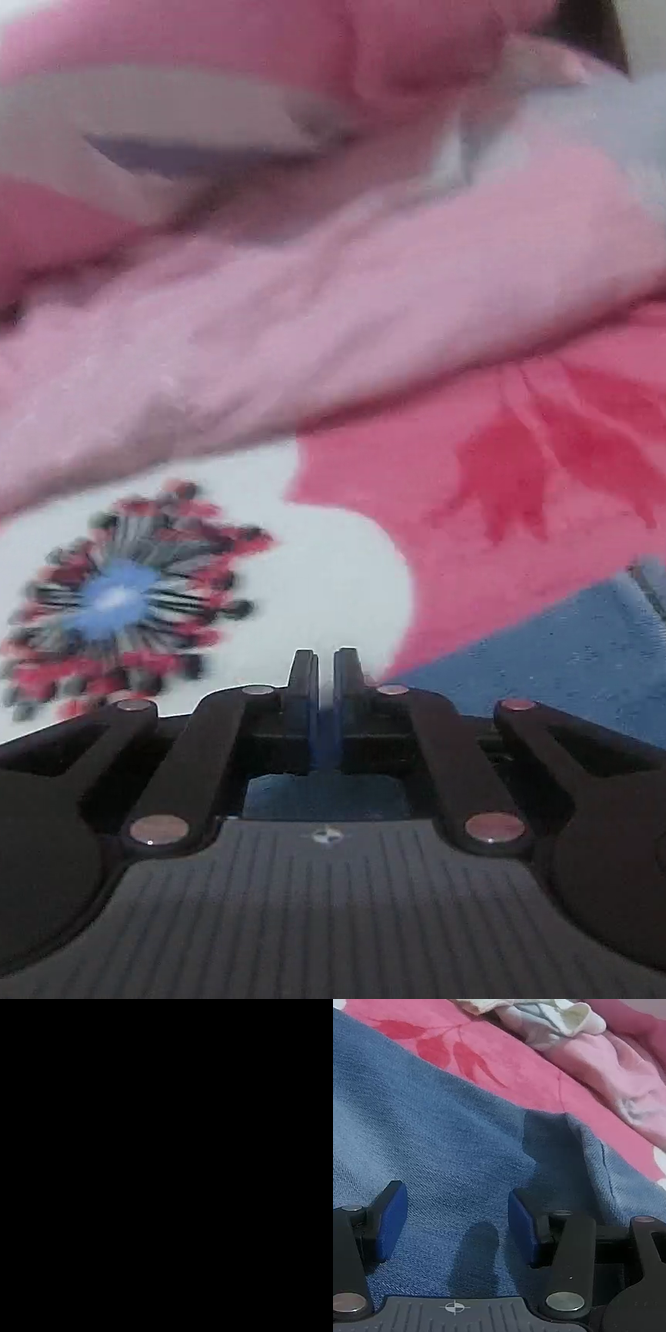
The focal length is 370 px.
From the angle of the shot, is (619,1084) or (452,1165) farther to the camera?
(619,1084)

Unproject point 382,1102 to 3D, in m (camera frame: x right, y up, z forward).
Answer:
(-0.061, 0.033, 0.186)

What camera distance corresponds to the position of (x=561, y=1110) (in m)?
0.384

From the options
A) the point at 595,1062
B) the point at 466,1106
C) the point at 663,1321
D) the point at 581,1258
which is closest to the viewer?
the point at 663,1321

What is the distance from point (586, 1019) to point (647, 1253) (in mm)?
469

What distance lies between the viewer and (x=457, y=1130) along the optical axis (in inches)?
7.72

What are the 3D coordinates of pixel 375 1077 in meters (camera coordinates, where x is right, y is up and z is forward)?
(-0.069, 0.048, 0.193)

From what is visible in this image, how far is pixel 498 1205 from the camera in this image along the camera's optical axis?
17.3 centimetres

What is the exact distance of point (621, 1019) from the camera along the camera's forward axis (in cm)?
61.6

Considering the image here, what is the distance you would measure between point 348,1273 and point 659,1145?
1.592 feet

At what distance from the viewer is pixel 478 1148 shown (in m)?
0.194

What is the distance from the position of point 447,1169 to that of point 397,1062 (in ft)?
0.259

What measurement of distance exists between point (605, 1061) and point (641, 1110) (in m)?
0.085

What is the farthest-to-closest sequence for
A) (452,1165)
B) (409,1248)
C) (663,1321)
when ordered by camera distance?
(452,1165) > (409,1248) > (663,1321)

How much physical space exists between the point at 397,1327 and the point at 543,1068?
16.85 inches

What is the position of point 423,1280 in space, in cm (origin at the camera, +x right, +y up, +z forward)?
(-2.6, -4.2, 12.7)

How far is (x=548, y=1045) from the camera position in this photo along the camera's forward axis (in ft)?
1.606

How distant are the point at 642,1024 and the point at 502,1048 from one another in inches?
13.29

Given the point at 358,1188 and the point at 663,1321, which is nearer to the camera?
the point at 663,1321

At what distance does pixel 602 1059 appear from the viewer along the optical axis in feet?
1.588

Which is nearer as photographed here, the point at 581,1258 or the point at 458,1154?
the point at 581,1258

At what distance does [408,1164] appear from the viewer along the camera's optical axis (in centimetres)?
16.6

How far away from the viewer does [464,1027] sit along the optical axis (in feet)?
1.374
